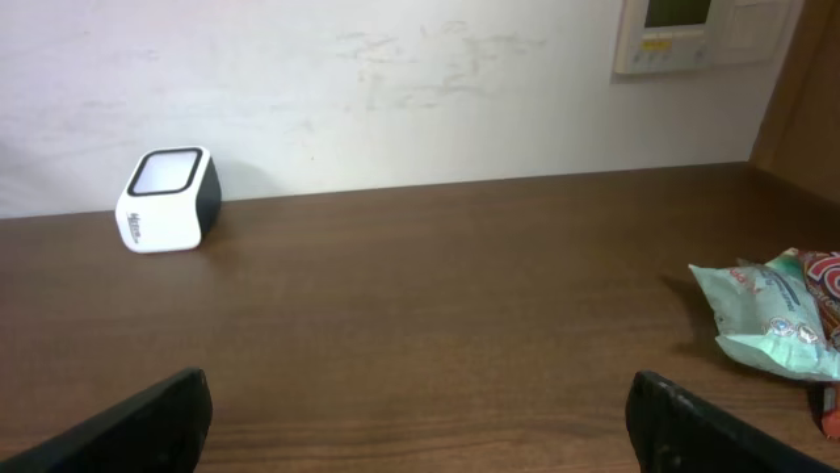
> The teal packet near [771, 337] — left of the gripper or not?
Nope
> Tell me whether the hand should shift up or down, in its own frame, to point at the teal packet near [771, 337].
Down
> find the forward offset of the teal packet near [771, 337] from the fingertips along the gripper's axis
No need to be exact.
16 cm
